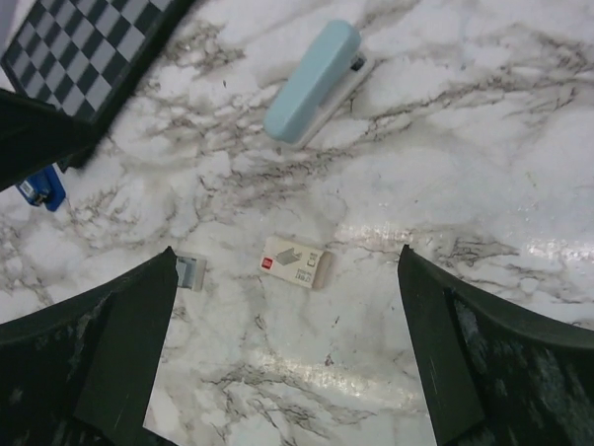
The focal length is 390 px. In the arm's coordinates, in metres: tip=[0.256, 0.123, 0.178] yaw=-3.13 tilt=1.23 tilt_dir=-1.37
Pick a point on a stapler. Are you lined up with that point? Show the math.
Stapler: pixel (334, 66)
Where the gripper would land if lowered straight down: (394, 296)
Error right in the picture ≈ -0.018 m
Error up in the picture ≈ 0.167 m
Picture right, in the arm's axes = (cos(yaw), sin(yaw)) = (cos(-3.13), sin(-3.13)) = (-1.000, -0.012)
Picture up, in the arm's axes = (-sin(yaw), cos(yaw)) = (0.012, -1.000)
Move = error right × picture right + error up × picture up = -0.018 × (-1.000, -0.012) + 0.167 × (0.012, -1.000) = (0.020, -0.167) m
Target = tip + move = (0.256, 0.123) + (0.020, -0.167) = (0.276, -0.044) m
Length of the move = √(0.020² + (-0.167)²) = 0.168 m
Lined up (within 0.02 m)? 0.168 ≥ 0.02, so no
